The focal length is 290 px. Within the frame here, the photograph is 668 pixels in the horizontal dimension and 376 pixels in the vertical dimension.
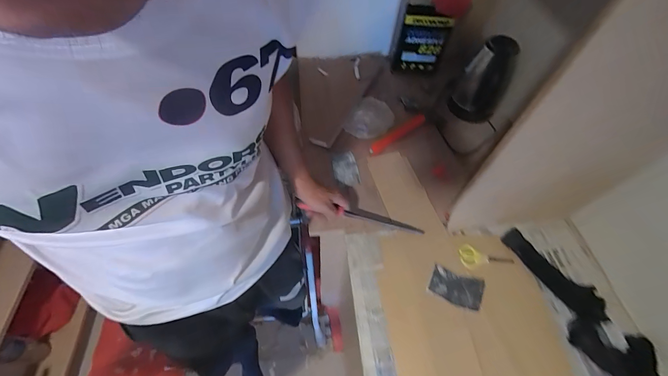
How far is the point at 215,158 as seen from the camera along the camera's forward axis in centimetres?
27.9

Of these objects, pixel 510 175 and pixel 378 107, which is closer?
pixel 510 175

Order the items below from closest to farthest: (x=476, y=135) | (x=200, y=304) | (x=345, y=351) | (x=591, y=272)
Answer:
1. (x=200, y=304)
2. (x=591, y=272)
3. (x=476, y=135)
4. (x=345, y=351)

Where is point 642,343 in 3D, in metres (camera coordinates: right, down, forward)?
(0.599, 0.302, 0.564)

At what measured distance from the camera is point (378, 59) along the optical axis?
1039mm

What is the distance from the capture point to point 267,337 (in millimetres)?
1343

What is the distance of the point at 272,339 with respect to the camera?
1.347 metres

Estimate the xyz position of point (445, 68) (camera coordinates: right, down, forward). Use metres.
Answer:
(0.364, -0.391, 0.948)

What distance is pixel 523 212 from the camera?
0.757 metres

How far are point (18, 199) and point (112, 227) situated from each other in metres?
0.068

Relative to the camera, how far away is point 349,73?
1019mm

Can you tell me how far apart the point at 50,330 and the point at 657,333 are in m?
1.891

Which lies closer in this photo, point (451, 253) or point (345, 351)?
point (451, 253)

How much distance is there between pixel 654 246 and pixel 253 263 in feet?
2.017

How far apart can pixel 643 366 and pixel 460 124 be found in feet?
2.197

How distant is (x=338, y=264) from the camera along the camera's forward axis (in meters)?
0.920

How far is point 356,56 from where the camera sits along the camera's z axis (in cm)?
106.5

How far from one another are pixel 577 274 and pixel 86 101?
0.873 m

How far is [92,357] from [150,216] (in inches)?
61.47

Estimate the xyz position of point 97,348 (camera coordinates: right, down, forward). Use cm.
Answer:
(-108.1, 73.4, 133.0)

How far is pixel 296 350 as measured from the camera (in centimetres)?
133.9

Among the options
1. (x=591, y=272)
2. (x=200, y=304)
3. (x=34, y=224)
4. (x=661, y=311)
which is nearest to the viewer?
(x=34, y=224)

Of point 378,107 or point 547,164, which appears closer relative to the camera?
point 547,164
